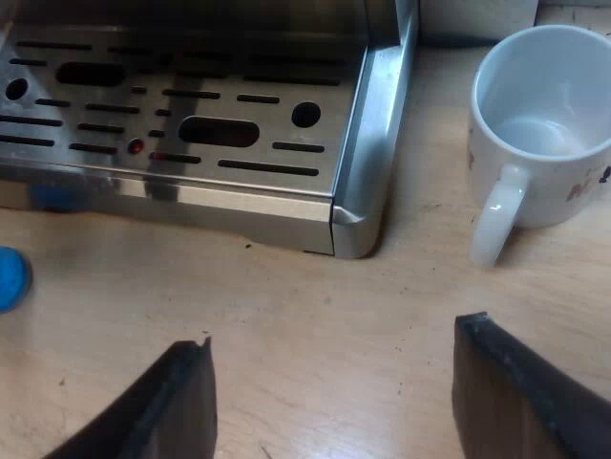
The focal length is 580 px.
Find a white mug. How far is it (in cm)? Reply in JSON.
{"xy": [535, 134], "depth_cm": 39.0}
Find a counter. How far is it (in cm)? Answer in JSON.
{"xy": [286, 316], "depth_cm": 38.8}
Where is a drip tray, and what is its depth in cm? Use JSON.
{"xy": [191, 124], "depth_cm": 39.1}
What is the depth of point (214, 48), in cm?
40.5
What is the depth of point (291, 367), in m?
0.375
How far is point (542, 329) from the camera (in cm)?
35.3
